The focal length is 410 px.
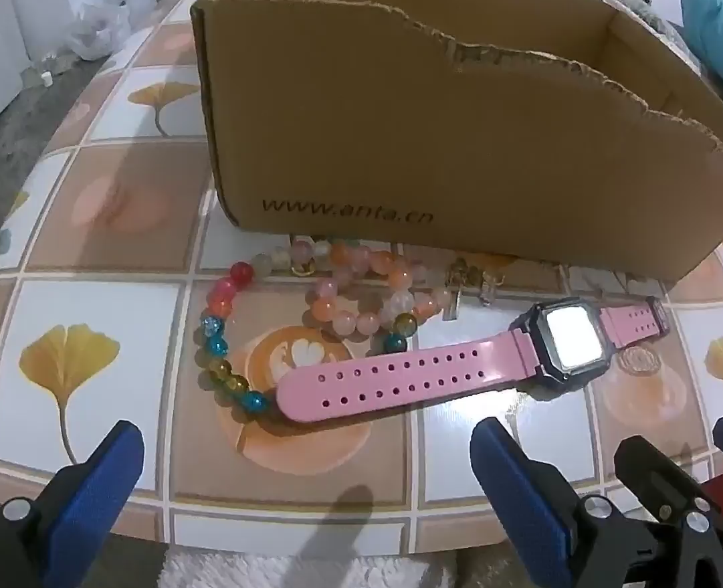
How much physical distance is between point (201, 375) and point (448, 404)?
101 mm

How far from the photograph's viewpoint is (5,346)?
13.7 centimetres

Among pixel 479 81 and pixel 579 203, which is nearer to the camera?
pixel 479 81

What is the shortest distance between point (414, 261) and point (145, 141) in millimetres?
173

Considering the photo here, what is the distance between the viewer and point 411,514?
5.53 inches

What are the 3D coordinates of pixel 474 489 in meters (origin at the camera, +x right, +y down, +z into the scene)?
(0.048, 0.077, 0.148)

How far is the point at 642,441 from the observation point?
4.66 inches

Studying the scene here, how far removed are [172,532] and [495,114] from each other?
19.1cm

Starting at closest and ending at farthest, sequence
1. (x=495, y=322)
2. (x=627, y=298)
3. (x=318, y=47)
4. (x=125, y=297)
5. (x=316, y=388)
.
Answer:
1. (x=318, y=47)
2. (x=316, y=388)
3. (x=125, y=297)
4. (x=495, y=322)
5. (x=627, y=298)

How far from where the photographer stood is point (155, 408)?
5.55 inches

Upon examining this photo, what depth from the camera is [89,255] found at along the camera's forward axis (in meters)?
0.168

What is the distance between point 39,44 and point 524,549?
1905 mm

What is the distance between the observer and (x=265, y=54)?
0.355 ft

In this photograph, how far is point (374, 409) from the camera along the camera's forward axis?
146 millimetres

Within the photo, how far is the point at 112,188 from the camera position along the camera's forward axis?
190 millimetres

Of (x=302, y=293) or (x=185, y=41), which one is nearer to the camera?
(x=302, y=293)

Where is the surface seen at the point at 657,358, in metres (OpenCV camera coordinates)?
(0.178, 0.035, 0.195)

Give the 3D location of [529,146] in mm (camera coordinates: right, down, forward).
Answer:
(66, -56, 141)

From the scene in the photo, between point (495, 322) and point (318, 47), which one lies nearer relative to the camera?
point (318, 47)

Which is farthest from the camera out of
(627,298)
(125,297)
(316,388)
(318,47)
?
(627,298)

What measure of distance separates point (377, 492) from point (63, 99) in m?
1.429

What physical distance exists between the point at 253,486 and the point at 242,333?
0.062 metres

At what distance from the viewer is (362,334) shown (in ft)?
0.557
